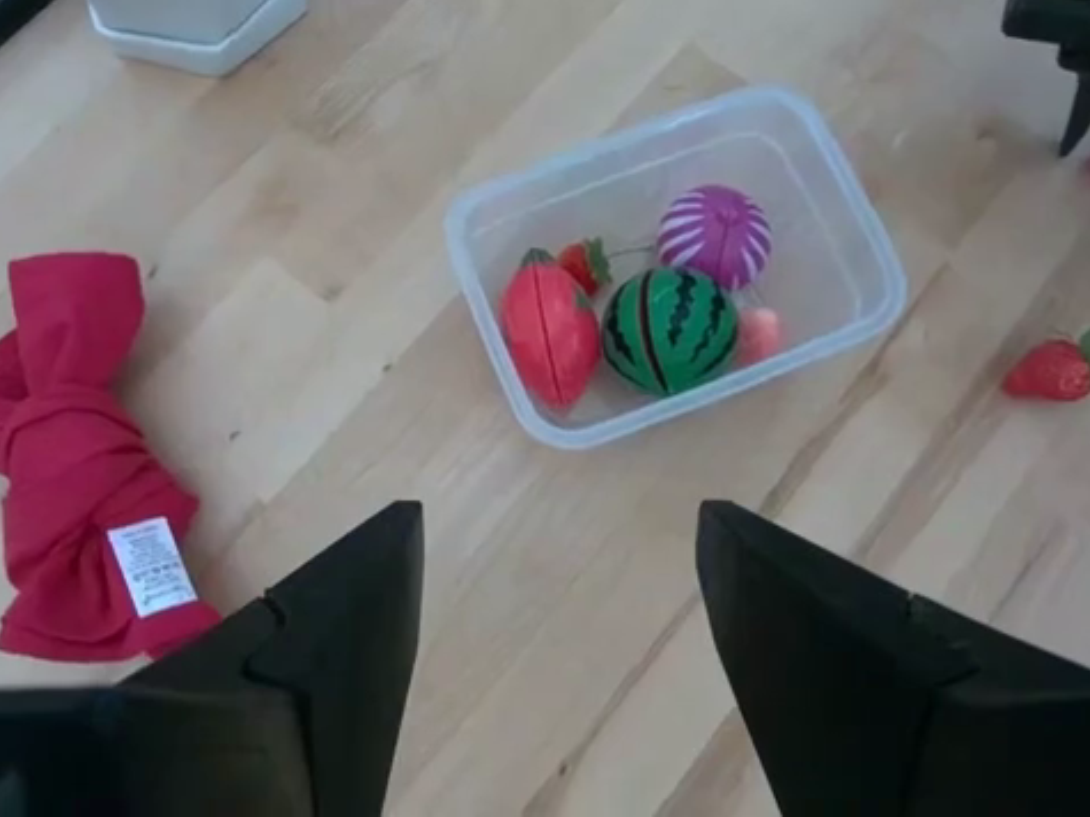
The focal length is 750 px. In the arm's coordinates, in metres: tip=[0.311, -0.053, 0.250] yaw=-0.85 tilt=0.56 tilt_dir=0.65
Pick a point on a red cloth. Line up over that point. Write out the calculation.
Red cloth: at (37, 418)
Going straight down, the gripper lands at: (500, 564)
Gap right in the image ≈ -0.204 m
Gap up in the image ≈ 0.062 m
Image right, in the arm's axes = (cos(yaw), sin(yaw)) = (cos(-0.85), sin(-0.85)) = (0.660, -0.751)
Image up, in the arm's axes = (-sin(yaw), cos(yaw)) = (0.751, 0.660)
Move = gap right × image right + gap up × image up = -0.204 × (0.660, -0.751) + 0.062 × (0.751, 0.660) = (-0.088, 0.194) m
New position = tip + move = (0.311, -0.053) + (-0.088, 0.194) = (0.223, 0.141) m
Distance to move = √((-0.088)² + 0.194²) = 0.213 m
Lined up already (within 0.02 m)? 0.213 ≥ 0.02, so no
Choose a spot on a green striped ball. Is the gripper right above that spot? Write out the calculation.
Green striped ball: at (668, 333)
Going straight down, the gripper lands at: (500, 564)
Gap right in the image ≈ 0.072 m
Gap up in the image ≈ 0.098 m
Image right, in the arm's axes = (cos(yaw), sin(yaw)) = (cos(-0.85), sin(-0.85)) = (0.660, -0.751)
Image up, in the arm's axes = (-sin(yaw), cos(yaw)) = (0.751, 0.660)
Move = gap right × image right + gap up × image up = 0.072 × (0.660, -0.751) + 0.098 × (0.751, 0.660) = (0.121, 0.011) m
New position = tip + move = (0.311, -0.053) + (0.121, 0.011) = (0.432, -0.042) m
Distance to move = √(0.121² + 0.011²) = 0.121 m
Lined up (within 0.02 m)? 0.121 ≥ 0.02, so no
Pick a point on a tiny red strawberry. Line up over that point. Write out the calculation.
Tiny red strawberry: at (581, 258)
Going straight down, the gripper lands at: (500, 564)
Gap right in the image ≈ 0.041 m
Gap up in the image ≈ 0.149 m
Image right, in the arm's axes = (cos(yaw), sin(yaw)) = (cos(-0.85), sin(-0.85)) = (0.660, -0.751)
Image up, in the arm's axes = (-sin(yaw), cos(yaw)) = (0.751, 0.660)
Move = gap right × image right + gap up × image up = 0.041 × (0.660, -0.751) + 0.149 × (0.751, 0.660) = (0.139, 0.068) m
New position = tip + move = (0.311, -0.053) + (0.139, 0.068) = (0.450, 0.015) m
Distance to move = √(0.139² + 0.068²) = 0.155 m
Lined up already (within 0.02 m)? 0.155 ≥ 0.02, so no
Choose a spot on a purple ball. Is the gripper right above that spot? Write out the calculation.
Purple ball: at (714, 242)
Going straight down, the gripper lands at: (500, 564)
Gap right in the image ≈ 0.101 m
Gap up in the image ≈ 0.150 m
Image right, in the arm's axes = (cos(yaw), sin(yaw)) = (cos(-0.85), sin(-0.85)) = (0.660, -0.751)
Image up, in the arm's axes = (-sin(yaw), cos(yaw)) = (0.751, 0.660)
Move = gap right × image right + gap up × image up = 0.101 × (0.660, -0.751) + 0.150 × (0.751, 0.660) = (0.179, 0.023) m
New position = tip + move = (0.311, -0.053) + (0.179, 0.023) = (0.490, -0.030) m
Distance to move = √(0.179² + 0.023²) = 0.180 m
Lined up (within 0.02 m)? 0.180 ≥ 0.02, so no
